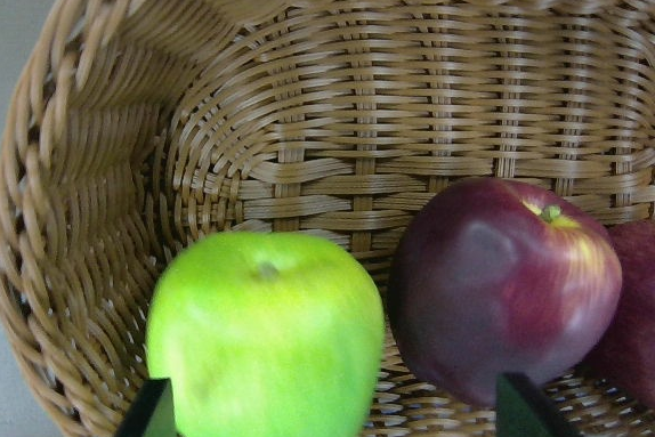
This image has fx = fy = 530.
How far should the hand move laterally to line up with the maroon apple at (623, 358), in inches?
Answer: 4.8 inches right
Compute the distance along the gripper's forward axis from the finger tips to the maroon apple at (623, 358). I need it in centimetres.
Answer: around 5.4 centimetres
